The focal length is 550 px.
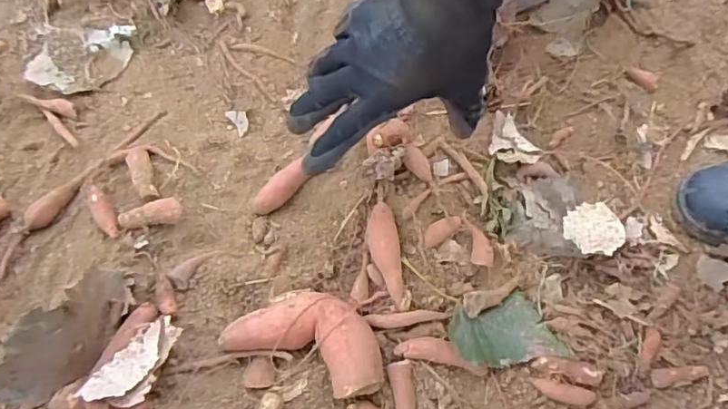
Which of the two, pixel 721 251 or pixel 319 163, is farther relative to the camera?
pixel 721 251

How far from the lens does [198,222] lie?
474 millimetres

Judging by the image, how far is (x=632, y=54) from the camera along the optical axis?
54.3 centimetres

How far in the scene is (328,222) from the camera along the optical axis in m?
0.457

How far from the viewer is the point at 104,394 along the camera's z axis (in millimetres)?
370

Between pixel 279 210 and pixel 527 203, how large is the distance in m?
0.207

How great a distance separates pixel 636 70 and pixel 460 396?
1.163ft

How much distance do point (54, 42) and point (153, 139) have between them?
0.177m

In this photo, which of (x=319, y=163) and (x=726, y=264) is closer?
(x=319, y=163)

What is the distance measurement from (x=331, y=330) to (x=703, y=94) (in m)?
0.412

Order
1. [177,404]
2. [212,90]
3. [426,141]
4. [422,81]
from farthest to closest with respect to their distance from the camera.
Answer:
[212,90] > [426,141] > [177,404] > [422,81]

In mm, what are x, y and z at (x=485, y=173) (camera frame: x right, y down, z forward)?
(103, -26, 470)

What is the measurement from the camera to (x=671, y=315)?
0.423m

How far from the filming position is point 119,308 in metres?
0.435

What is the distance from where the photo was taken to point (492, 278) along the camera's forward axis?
440 millimetres

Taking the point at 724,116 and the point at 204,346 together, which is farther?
the point at 724,116

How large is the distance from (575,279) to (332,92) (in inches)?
9.40

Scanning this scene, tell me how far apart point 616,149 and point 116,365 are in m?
0.440

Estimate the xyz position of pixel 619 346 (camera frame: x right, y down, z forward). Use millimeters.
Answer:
(190, 106, 412)

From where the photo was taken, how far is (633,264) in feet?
1.450

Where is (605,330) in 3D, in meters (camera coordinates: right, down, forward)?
(0.182, 0.095, 0.417)

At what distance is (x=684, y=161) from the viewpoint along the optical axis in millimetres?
486

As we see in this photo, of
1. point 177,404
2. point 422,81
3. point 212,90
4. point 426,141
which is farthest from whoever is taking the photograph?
point 212,90
